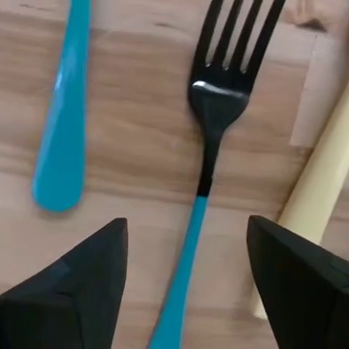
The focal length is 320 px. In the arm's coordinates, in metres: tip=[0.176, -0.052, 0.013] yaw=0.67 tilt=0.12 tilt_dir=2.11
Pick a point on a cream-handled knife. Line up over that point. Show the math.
Cream-handled knife: at (326, 166)
Where the gripper would land: (182, 203)
Offset right in the image: about 0.058 m
Offset up in the image: about 0.017 m
Image right, in the arm's axes = (cos(yaw), sin(yaw)) = (cos(0.67), sin(0.67)) = (0.784, 0.621)
Image up, in the arm's axes = (-sin(yaw), cos(yaw)) = (-0.621, 0.784)
Move = offset right * image right + offset up * image up = 0.058 * (0.784, 0.621) + 0.017 * (-0.621, 0.784) = (0.035, 0.049) m
New position = tip + move = (0.176, -0.052) + (0.035, 0.049) = (0.211, -0.003) m
Length of the move = sqrt(0.035^2 + 0.049^2) = 0.060 m
Lined up already (within 0.02 m)? 0.060 >= 0.02, so no
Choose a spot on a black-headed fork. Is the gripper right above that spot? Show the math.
Black-headed fork: at (208, 145)
Where the gripper would land: (182, 203)
Offset right in the image: about 0.010 m
Offset up in the image: about 0.025 m
Image right, in the arm's axes = (cos(yaw), sin(yaw)) = (cos(0.67), sin(0.67)) = (0.784, 0.621)
Image up, in the arm's axes = (-sin(yaw), cos(yaw)) = (-0.621, 0.784)
Move = offset right * image right + offset up * image up = 0.010 * (0.784, 0.621) + 0.025 * (-0.621, 0.784) = (-0.008, 0.026) m
New position = tip + move = (0.176, -0.052) + (-0.008, 0.026) = (0.168, -0.026) m
Length of the move = sqrt((-0.008)^2 + 0.026^2) = 0.027 m
Lined up (within 0.02 m)? 0.027 >= 0.02, so no
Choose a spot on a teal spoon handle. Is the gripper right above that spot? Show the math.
Teal spoon handle: at (59, 107)
Where the gripper would land: (182, 203)
Offset right in the image: about -0.049 m
Offset up in the image: about 0.041 m
Image right, in the arm's axes = (cos(yaw), sin(yaw)) = (cos(0.67), sin(0.67)) = (0.784, 0.621)
Image up, in the arm's axes = (-sin(yaw), cos(yaw)) = (-0.621, 0.784)
Move = offset right * image right + offset up * image up = -0.049 * (0.784, 0.621) + 0.041 * (-0.621, 0.784) = (-0.064, 0.002) m
New position = tip + move = (0.176, -0.052) + (-0.064, 0.002) = (0.112, -0.050) m
Length of the move = sqrt((-0.064)^2 + 0.002^2) = 0.064 m
Lined up (within 0.02 m)? 0.064 >= 0.02, so no
